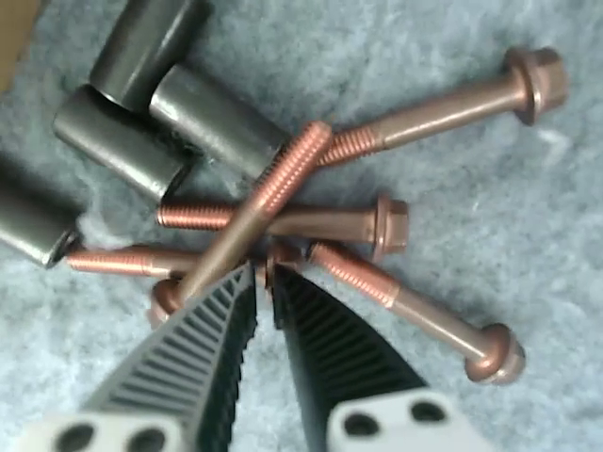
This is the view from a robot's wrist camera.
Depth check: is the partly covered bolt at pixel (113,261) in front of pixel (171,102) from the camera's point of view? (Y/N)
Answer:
N.
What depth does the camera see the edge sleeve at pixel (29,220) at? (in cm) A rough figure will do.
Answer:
Around 14 centimeters.
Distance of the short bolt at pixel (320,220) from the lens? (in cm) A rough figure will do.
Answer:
Around 14 centimeters.
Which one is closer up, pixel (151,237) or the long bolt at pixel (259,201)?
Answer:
The long bolt at pixel (259,201).
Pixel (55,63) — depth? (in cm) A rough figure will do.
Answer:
Around 13 centimeters.
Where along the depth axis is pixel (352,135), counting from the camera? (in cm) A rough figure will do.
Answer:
Around 13 centimeters.
